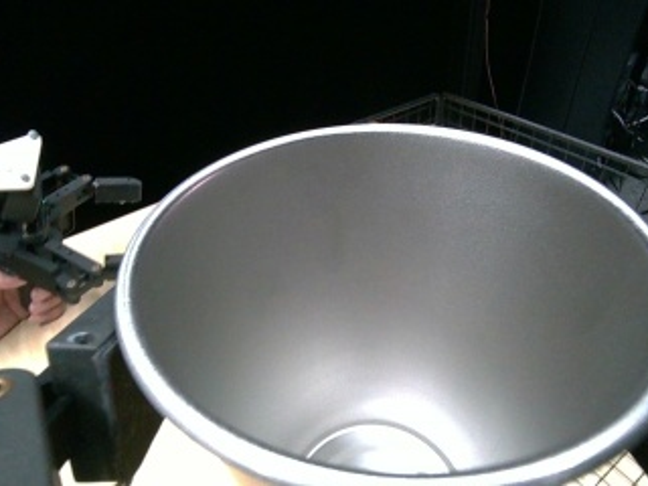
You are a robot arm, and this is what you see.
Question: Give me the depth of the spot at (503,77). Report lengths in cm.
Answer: Roughly 152.9 cm.

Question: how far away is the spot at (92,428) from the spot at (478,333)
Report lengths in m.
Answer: Roughly 0.089 m.

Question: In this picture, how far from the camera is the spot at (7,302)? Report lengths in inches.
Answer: Roughly 15.9 in.

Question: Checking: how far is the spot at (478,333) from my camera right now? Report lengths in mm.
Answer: Roughly 114 mm.

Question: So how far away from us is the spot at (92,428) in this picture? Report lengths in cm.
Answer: Roughly 6.6 cm.

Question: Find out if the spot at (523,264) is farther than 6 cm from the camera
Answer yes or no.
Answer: Yes.

